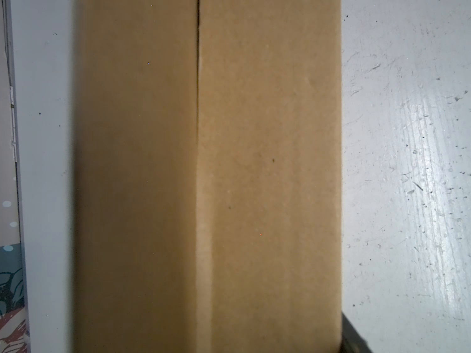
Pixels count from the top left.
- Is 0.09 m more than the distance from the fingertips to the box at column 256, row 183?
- Yes
